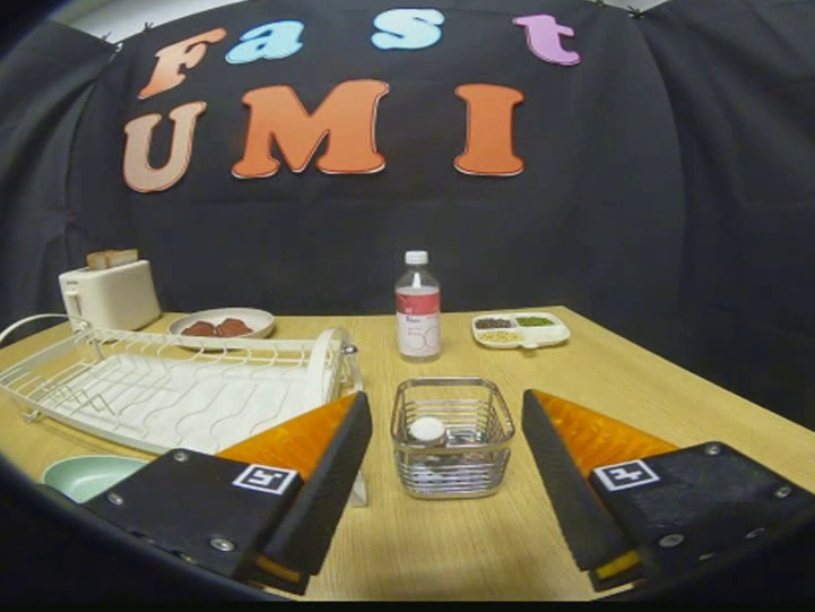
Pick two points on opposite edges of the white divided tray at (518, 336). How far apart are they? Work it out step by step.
True span ≈ 15.9 cm
Edge pixels: (471, 330), (569, 330)
Apparent span = 569 - 471 = 98 px
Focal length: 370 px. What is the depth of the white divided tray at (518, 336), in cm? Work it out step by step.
Distance = focal length * true span / apparent span = 370 * 15.9 / 98 = 60.0 cm
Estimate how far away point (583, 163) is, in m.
0.75
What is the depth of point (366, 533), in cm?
18.4
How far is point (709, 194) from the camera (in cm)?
68.7
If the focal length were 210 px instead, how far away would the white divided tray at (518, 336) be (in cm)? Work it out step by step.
Distance = focal length * true span / apparent span = 210 * 15.9 / 98 = 34.1 cm
